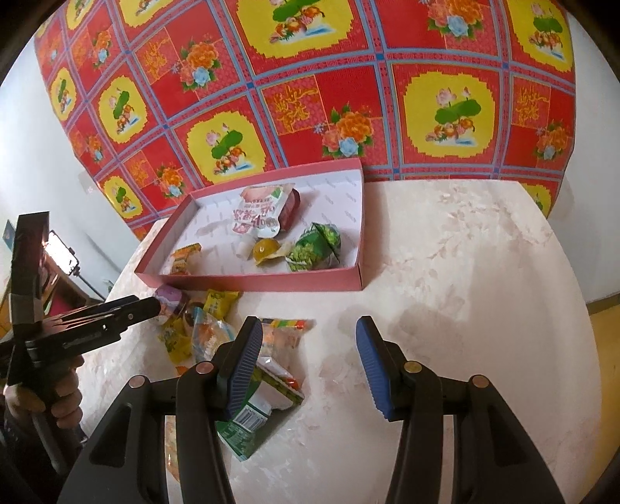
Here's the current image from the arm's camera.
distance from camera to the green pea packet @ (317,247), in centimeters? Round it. 18
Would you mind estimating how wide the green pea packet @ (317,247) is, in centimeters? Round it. 4
